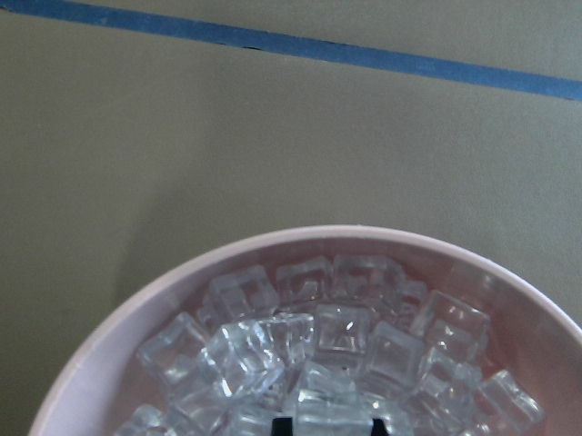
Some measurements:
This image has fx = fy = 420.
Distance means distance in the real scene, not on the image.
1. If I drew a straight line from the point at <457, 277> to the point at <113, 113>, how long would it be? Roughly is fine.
approx. 184 mm
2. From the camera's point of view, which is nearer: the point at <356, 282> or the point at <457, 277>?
the point at <457, 277>
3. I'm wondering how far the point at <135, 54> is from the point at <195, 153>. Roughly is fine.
approx. 59 mm
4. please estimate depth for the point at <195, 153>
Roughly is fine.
approx. 221 mm
